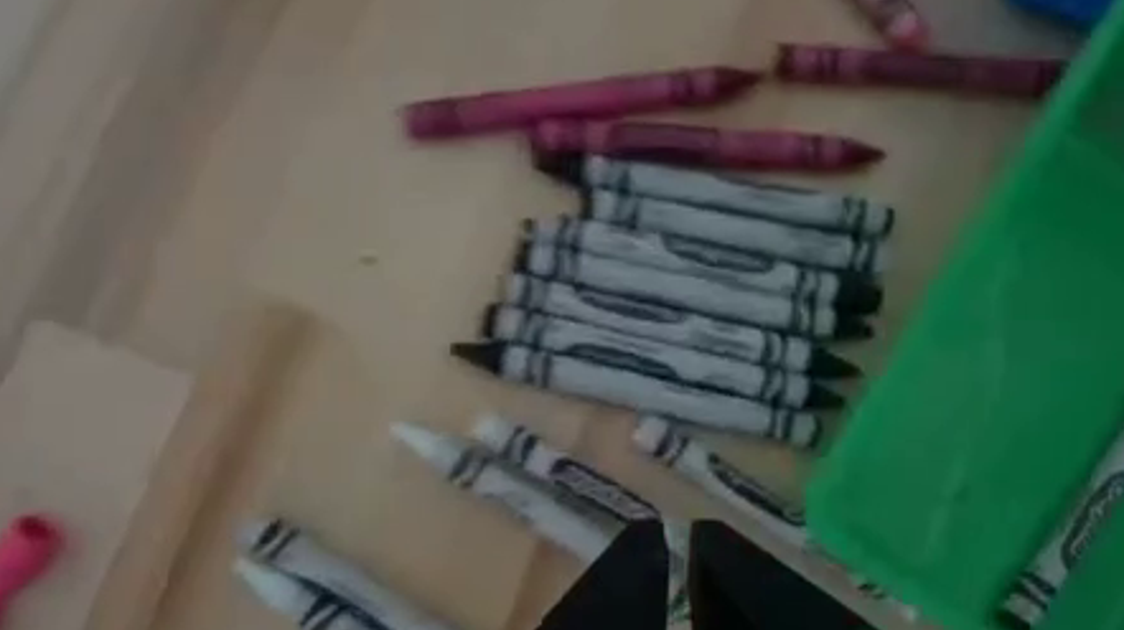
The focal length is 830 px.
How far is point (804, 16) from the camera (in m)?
0.22
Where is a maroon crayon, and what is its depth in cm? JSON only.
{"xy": [446, 118], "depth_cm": 20.6}
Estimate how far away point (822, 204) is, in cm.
20.9
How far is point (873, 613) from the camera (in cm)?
20.4
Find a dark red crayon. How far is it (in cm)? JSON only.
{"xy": [1005, 77], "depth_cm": 21.8}
